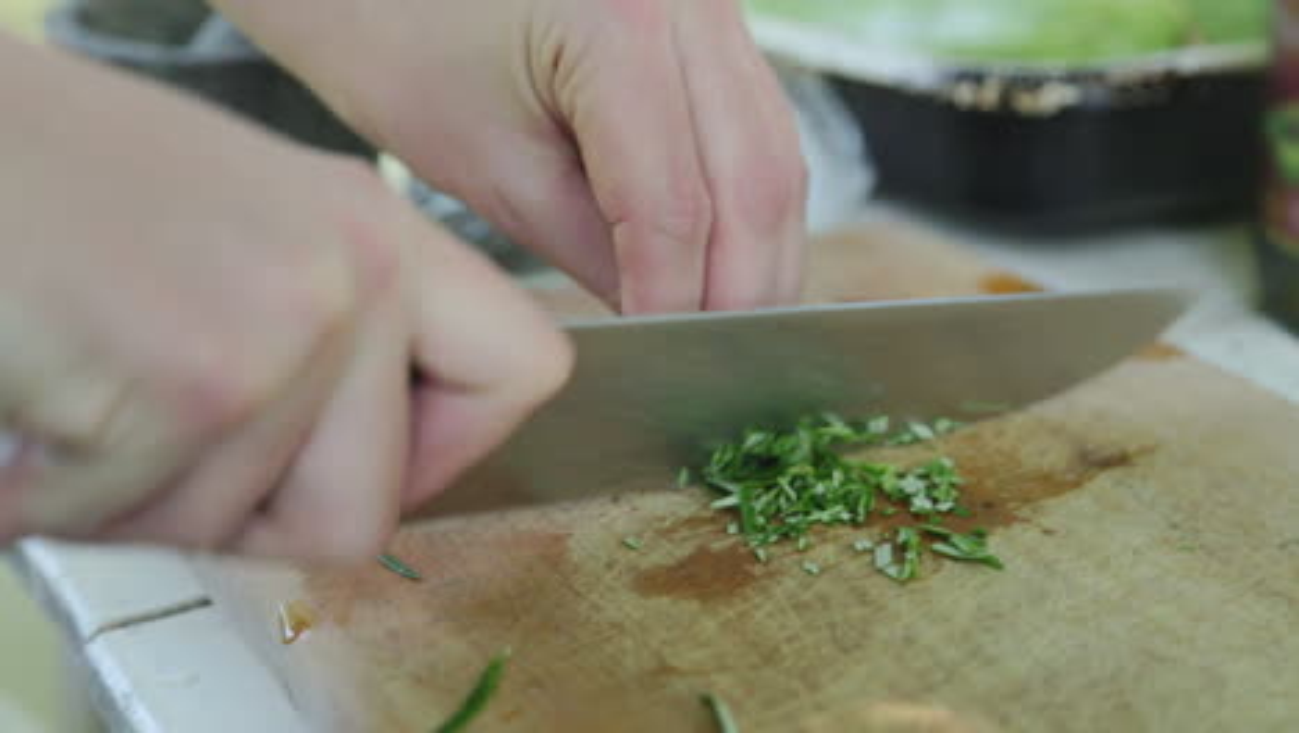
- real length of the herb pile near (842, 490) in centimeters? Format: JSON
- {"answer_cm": 7.9}
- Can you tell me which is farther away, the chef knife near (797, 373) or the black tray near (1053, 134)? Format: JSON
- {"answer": "black tray"}
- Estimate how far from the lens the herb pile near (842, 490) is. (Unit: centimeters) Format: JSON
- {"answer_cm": 53.2}
